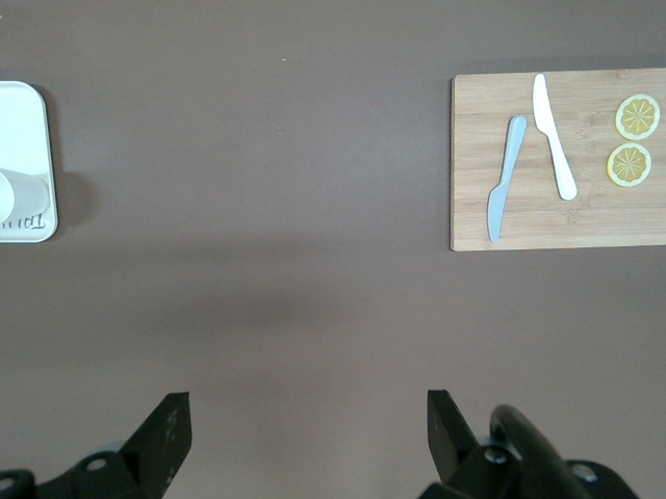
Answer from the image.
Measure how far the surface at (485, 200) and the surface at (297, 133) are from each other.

11.0 in

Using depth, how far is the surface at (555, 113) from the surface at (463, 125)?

5.0 in

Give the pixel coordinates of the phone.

No phone in this image

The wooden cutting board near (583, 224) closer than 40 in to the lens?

Yep

